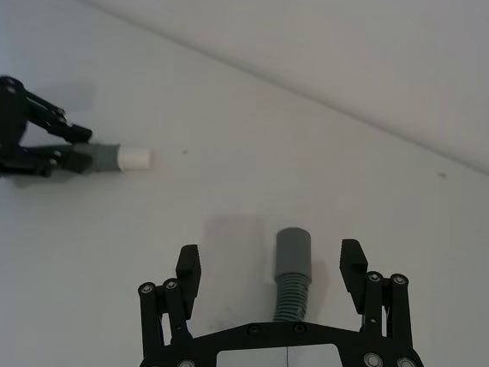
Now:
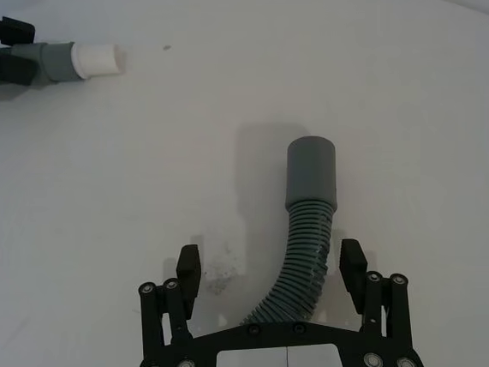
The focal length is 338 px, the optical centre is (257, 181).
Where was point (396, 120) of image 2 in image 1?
[355, 217]
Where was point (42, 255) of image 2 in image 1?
[83, 308]
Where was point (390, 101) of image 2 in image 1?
[350, 203]
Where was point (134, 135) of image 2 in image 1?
[160, 217]
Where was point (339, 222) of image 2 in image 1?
[313, 293]
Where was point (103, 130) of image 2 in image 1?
[136, 212]
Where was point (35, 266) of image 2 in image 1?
[77, 316]
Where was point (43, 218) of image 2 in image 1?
[85, 278]
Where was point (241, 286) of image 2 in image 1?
hidden
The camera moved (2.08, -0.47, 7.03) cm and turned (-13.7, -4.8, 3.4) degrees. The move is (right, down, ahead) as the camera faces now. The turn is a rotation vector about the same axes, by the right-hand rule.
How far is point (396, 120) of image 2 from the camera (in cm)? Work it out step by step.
In image 1: (355, 217)
Lens distortion: small
Corrected for the turn = (355, 217) rotated by (13.7, 4.8, -3.4) degrees = (387, 129)
Parallax in x = 387 − 396 = -9 px, too small to triangulate
Depth ≈ 21.7 cm
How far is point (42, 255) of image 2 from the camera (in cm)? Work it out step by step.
In image 1: (83, 308)
Lens distortion: small
Corrected for the turn = (83, 308) rotated by (13.7, 4.8, -3.4) degrees = (131, 227)
Parallax in x = 131 − 42 = 89 px
Pixels from centre = 131 − 257 = -126 px
Depth = (focal length × move right − pixels from centre × move ahead) / parallax = (338 × 2.08 − (-126) × 7.03) / 89 = (703.04 − (-885.78)) / 89 = 1588.82 / 89 = 17.9 cm
